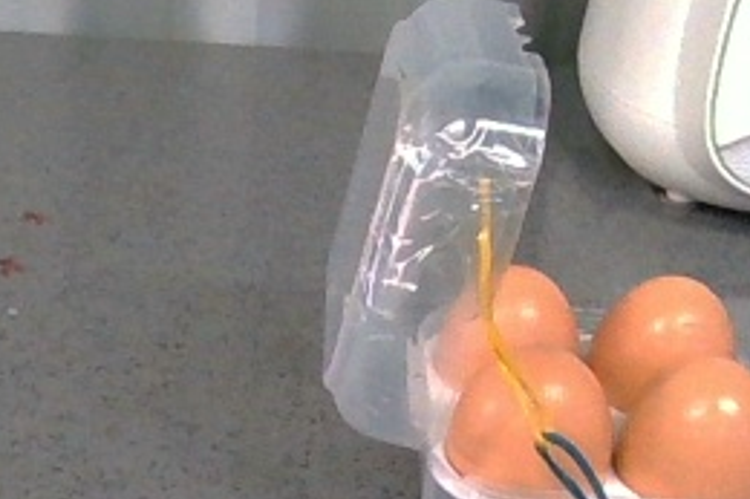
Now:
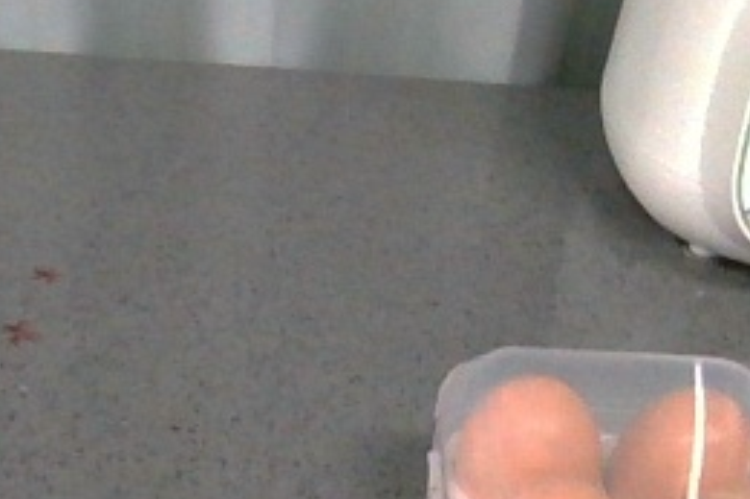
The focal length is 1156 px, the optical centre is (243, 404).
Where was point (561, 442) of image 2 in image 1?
[537, 323]
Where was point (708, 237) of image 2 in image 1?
[683, 180]
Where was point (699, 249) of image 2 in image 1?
[676, 195]
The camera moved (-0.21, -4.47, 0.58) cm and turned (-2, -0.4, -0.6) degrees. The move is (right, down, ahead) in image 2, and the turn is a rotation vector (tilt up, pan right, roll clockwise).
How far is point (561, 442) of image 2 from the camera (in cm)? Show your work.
In image 1: (537, 323)
Lens distortion: small
Without the rotation = (537, 323) rotated by (2, 0.4, 0.6) degrees = (548, 285)
Disparity in y = 285 - 442 = -157 px
Pixels from centre = 285 - 404 = -119 px
Depth = (focal length · move down - pixels from centre · move ahead) / disparity = (1156 · (-4.47) - (-119) · 0.58) / (-157) = (-5167.32 - (-69.02)) / (-157) = -5098.3 / (-157) = 32.5 cm
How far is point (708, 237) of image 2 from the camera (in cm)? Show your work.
In image 1: (683, 180)
Lens distortion: small
Without the rotation = (683, 180) rotated by (2, 0.4, 0.6) degrees = (698, 142)
Disparity in y = 142 - 237 = -95 px
Pixels from centre = 142 - 404 = -262 px
Depth = (focal length · move down - pixels from centre · move ahead) / disparity = (1156 · (-4.47) - (-262) · 0.58) / (-95) = (-5167.32 - (-151.96)) / (-95) = -5015.36 / (-95) = 52.8 cm
